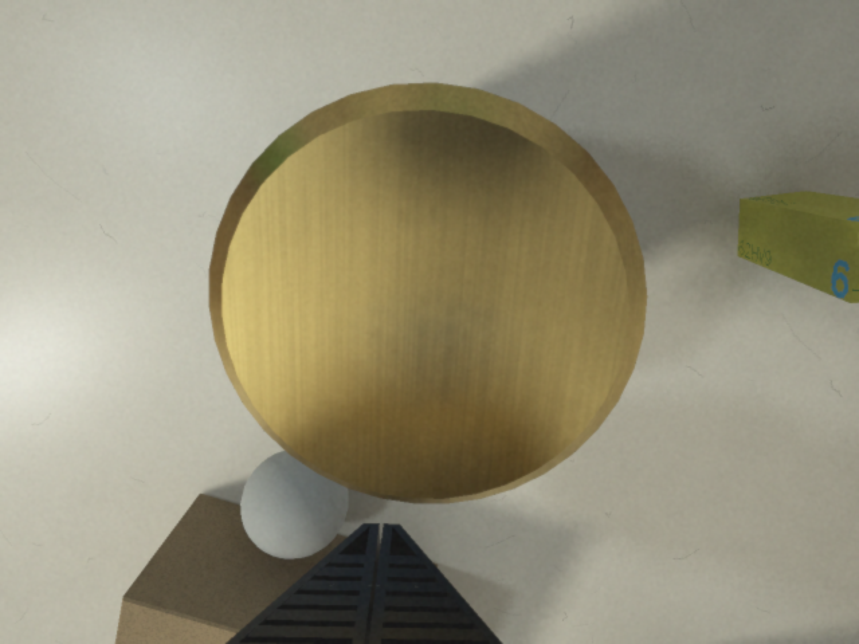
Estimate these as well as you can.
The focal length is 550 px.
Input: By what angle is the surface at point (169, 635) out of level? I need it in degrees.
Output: 0°
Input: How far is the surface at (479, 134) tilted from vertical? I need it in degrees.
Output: 90°
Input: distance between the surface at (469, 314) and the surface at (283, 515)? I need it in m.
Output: 0.13 m
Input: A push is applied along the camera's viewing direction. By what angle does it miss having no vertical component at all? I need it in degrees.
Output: 72°
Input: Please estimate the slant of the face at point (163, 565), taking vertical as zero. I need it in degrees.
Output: 0°
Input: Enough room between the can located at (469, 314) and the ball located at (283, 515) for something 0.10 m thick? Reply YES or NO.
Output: NO
